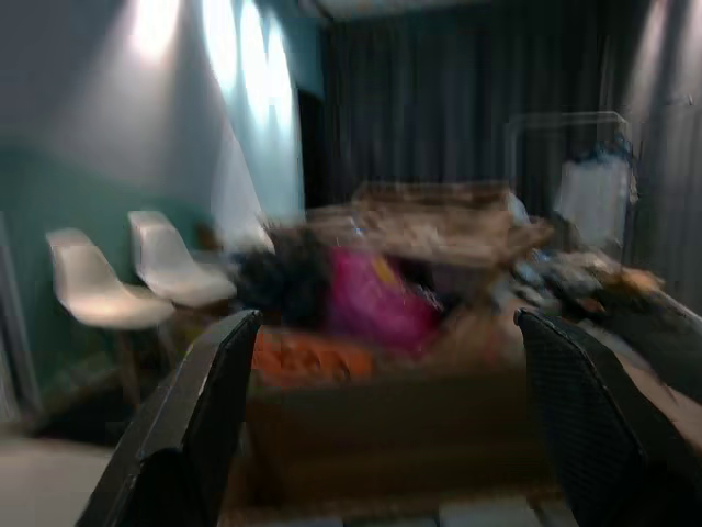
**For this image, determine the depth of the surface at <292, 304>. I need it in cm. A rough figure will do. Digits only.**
44

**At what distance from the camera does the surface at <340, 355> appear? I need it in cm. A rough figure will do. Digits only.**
39

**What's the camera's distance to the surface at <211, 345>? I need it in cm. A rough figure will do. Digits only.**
8

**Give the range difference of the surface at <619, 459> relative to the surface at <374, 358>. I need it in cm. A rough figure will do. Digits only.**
-31

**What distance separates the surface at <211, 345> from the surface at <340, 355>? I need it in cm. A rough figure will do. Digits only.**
32

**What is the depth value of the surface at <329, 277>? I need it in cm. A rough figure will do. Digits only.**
44

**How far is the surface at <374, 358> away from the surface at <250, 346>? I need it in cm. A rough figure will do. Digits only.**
29

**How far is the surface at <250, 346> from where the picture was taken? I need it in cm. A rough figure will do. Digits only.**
10

